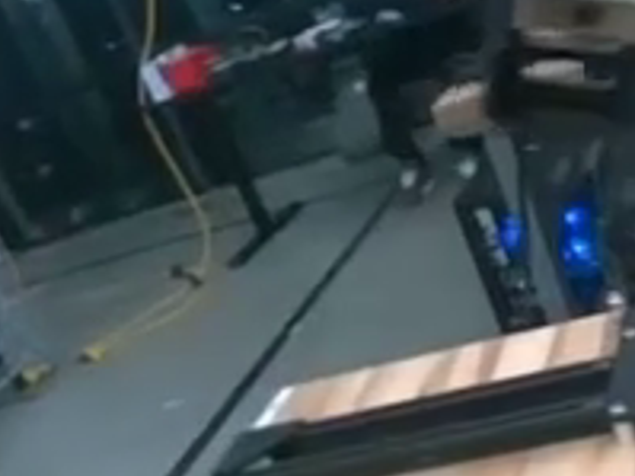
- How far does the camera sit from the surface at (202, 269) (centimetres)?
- 488.7 centimetres
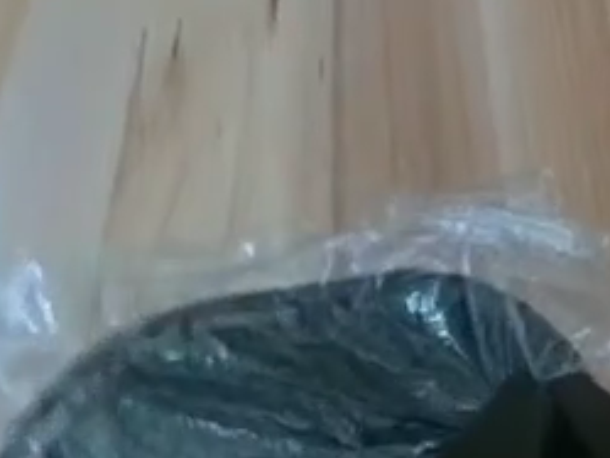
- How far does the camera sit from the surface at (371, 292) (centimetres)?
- 13.8 centimetres
